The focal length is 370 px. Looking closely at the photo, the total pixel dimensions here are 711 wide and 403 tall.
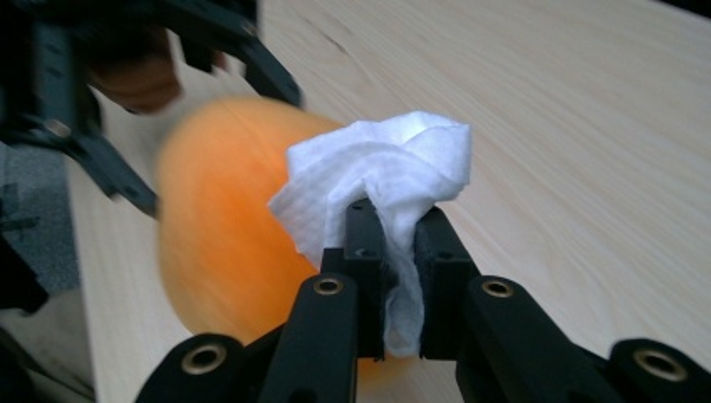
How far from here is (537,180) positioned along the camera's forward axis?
0.253m

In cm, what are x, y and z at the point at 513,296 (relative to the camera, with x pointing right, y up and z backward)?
(2.8, -1.7, -6.5)

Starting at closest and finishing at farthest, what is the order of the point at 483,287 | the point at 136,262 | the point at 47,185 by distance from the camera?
the point at 483,287
the point at 136,262
the point at 47,185

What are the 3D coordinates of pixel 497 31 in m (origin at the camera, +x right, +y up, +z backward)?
(0.149, 0.178, -0.379)

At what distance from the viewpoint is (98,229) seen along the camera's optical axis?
0.247 metres

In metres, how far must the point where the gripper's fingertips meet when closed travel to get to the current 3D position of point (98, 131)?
0.119

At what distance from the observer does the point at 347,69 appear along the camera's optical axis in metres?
0.350

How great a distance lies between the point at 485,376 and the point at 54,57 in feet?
0.606

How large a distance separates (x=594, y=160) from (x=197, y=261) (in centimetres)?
27.0

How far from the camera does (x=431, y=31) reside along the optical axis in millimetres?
385

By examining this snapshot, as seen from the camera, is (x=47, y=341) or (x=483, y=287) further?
(x=47, y=341)

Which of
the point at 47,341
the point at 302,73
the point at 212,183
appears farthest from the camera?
the point at 302,73

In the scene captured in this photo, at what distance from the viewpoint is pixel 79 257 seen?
9.22 inches

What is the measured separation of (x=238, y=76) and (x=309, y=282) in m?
0.333

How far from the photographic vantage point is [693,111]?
0.287m

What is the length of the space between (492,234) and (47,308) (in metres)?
0.347

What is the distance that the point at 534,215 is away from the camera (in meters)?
0.235

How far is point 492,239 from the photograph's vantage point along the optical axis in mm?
226

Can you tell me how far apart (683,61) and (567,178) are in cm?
20.2

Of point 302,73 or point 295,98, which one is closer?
point 295,98

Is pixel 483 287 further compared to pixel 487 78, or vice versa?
pixel 487 78

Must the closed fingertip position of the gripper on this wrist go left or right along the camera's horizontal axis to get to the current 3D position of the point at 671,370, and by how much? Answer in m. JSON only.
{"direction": "right", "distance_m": 0.037}

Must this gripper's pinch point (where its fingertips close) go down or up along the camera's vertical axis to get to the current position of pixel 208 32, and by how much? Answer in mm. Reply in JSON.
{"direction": "up", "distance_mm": 85}

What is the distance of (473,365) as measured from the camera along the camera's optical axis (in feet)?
0.220

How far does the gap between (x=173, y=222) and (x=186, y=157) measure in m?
0.025

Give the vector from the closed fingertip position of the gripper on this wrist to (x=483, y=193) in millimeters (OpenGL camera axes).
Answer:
(79, 12, -135)

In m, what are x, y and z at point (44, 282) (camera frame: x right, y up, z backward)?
(-0.842, -0.221, -0.981)
